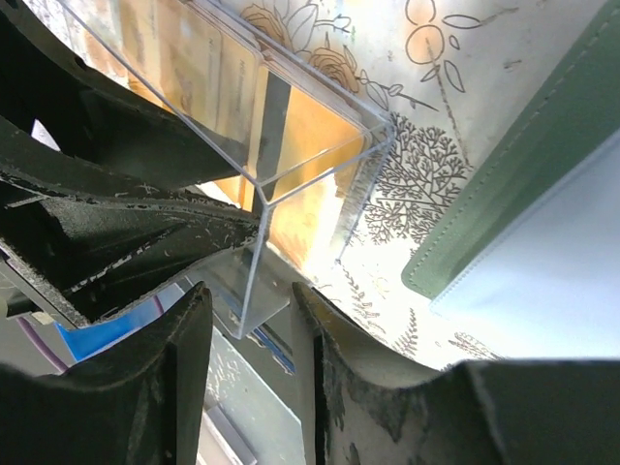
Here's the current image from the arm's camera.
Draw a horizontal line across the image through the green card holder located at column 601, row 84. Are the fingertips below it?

Yes.

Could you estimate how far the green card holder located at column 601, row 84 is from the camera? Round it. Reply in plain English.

The green card holder appears at a camera distance of 0.08 metres.

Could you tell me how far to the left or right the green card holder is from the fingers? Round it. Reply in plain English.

Laterally, the green card holder lies away from the gripper tips by 0.07 metres right.

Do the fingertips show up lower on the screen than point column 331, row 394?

No.

